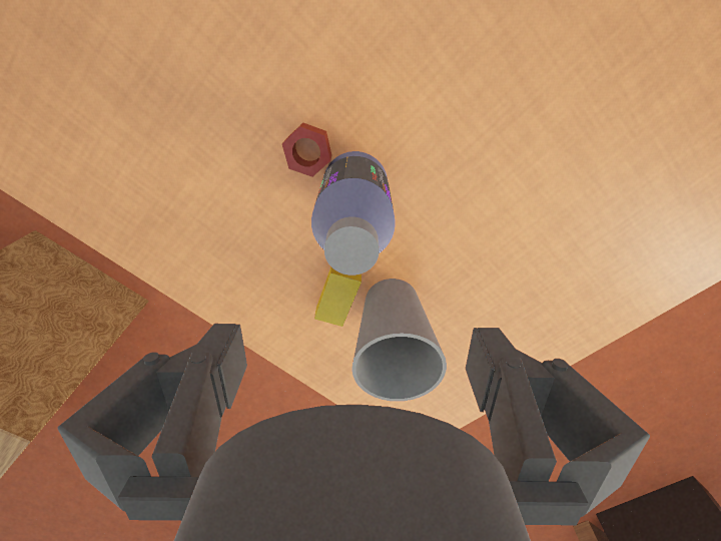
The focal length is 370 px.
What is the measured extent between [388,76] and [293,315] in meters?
0.229

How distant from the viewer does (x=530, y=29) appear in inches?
9.73

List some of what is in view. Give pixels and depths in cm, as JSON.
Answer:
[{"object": "cup", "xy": [397, 357], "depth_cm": 33.4}, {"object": "block", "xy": [336, 297], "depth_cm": 33.6}, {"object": "bottle", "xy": [353, 212], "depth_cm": 20.9}, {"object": "nut", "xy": [301, 162], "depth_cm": 28.3}]

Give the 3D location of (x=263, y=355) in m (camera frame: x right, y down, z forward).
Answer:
(-0.104, 0.091, 0.400)

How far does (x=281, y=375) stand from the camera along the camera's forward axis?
1.613 metres

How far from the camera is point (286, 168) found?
0.971 feet

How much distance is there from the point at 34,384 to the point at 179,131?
1.090 meters

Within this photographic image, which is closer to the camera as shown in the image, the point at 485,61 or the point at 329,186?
the point at 329,186

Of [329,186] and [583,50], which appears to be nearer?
[329,186]

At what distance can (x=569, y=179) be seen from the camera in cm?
29.9

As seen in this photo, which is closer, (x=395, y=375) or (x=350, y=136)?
(x=350, y=136)

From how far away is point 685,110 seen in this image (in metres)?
0.272

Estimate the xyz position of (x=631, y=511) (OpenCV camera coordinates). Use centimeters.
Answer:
(151.2, 134.4, 207.4)

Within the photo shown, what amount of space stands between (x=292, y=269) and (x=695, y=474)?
8.830 feet

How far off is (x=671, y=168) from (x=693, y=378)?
6.090 feet

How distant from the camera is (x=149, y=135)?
0.284 meters

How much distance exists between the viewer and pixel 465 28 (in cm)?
24.7

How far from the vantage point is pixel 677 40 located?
25.0cm
